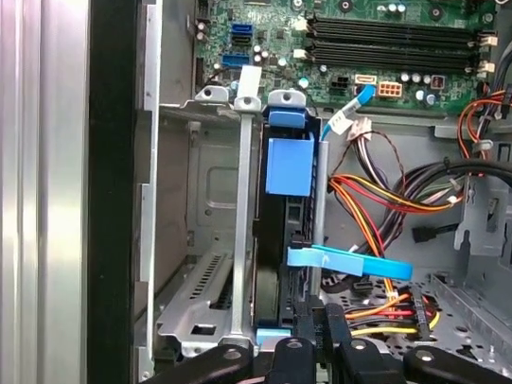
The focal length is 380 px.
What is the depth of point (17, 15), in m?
0.314
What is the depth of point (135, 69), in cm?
15.3
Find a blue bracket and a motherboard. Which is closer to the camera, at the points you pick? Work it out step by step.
Blue bracket: pixel (336, 260), depth ≈ 16.6 cm
Motherboard: pixel (336, 19), depth ≈ 29.7 cm
Comparison: 16.6 < 29.7
Answer: blue bracket
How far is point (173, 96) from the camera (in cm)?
25.4
